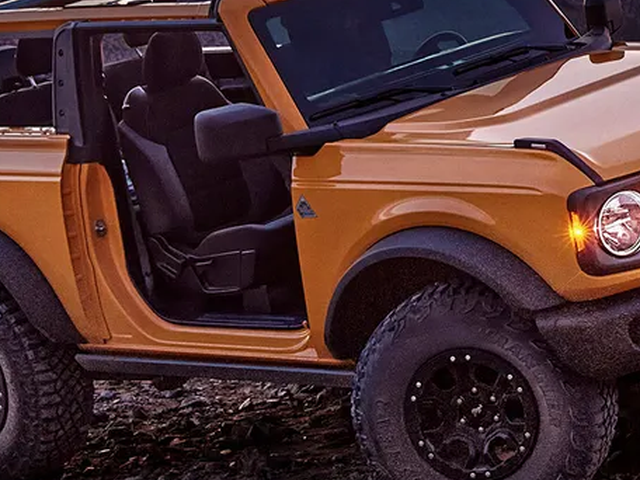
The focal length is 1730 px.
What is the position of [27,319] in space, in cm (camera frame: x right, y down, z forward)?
(-127, 34, 754)

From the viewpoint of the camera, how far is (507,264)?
5725mm

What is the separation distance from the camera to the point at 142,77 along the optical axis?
313 inches

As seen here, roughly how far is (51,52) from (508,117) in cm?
244

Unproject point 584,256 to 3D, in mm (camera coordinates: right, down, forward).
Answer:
(852, 52, 5558)

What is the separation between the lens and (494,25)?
7252 millimetres

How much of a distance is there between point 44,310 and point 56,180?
1.86 feet

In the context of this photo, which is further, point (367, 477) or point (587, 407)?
point (367, 477)

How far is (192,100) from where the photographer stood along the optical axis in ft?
24.6

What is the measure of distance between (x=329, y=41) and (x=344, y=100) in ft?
1.02

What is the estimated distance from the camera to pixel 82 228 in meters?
7.19

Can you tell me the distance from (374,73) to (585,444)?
1.69 meters

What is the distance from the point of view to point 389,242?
5.98 meters

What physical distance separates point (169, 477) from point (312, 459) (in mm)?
666

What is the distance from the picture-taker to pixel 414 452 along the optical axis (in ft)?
20.1

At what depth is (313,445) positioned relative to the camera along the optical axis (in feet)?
25.8

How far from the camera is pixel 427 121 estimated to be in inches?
243

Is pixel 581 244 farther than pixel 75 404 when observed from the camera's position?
No

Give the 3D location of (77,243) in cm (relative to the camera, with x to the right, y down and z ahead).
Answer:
(-100, 1, 722)

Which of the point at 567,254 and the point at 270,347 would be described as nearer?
the point at 567,254

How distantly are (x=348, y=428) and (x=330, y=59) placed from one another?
6.86 feet
